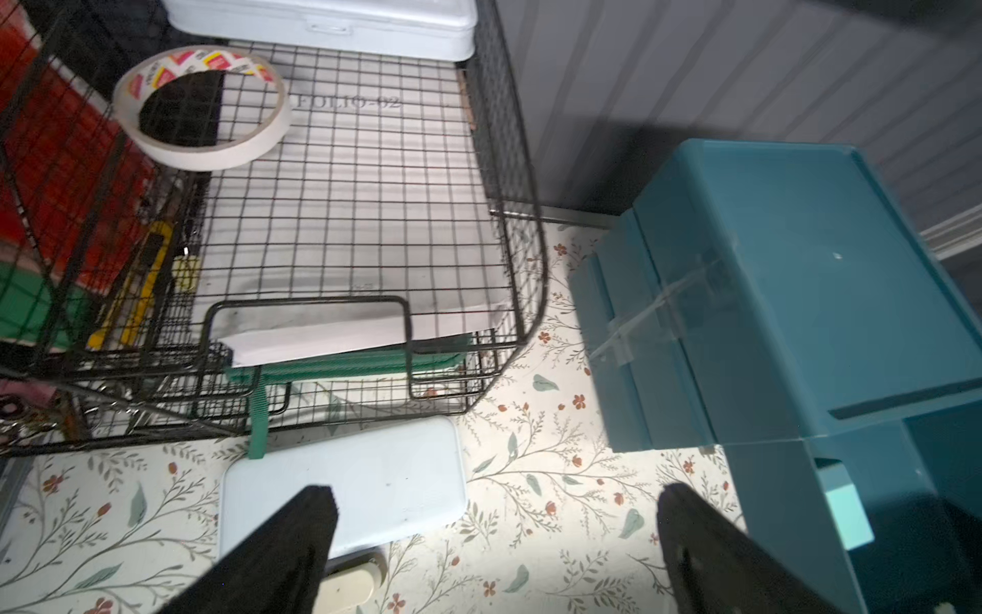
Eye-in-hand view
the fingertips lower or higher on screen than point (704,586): Higher.
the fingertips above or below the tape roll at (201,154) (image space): Below.
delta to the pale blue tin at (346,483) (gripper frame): 5.0 inches to the left, 7.1 inches down and 5.6 inches forward.
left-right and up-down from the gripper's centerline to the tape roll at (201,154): 6.1 inches to the left and 2.9 inches up.
